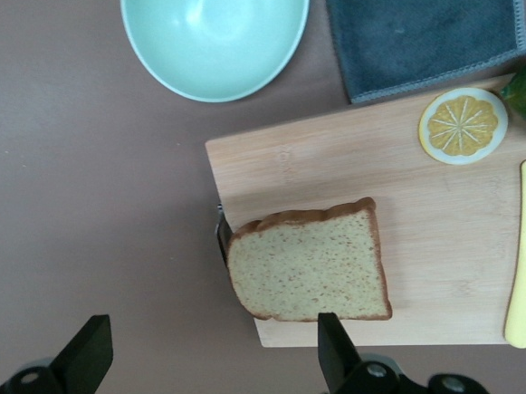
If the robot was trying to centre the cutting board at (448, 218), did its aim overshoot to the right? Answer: no
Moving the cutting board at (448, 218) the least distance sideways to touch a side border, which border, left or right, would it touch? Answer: right
